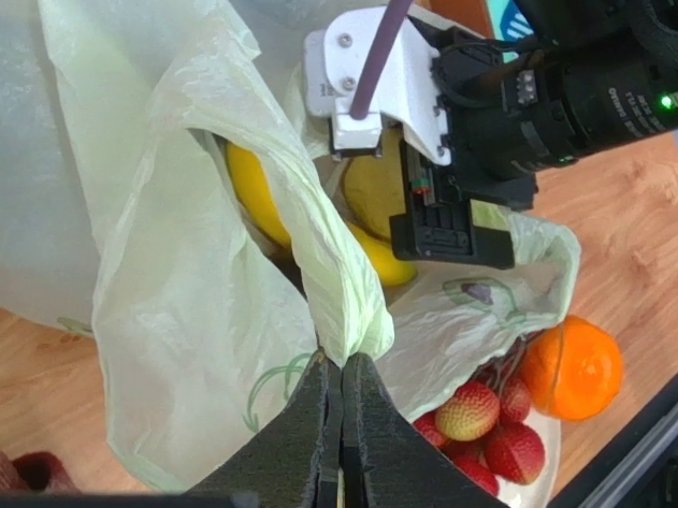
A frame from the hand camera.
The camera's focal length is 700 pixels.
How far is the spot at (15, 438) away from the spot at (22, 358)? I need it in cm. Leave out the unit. 3.9
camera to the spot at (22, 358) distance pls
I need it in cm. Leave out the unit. 34.1
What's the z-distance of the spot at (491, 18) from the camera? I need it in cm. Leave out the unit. 55.4
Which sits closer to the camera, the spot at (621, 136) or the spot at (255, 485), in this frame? spot at (255, 485)
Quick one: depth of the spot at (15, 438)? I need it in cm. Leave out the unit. 33.2
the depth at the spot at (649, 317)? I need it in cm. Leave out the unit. 68.6
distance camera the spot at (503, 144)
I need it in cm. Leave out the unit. 32.4
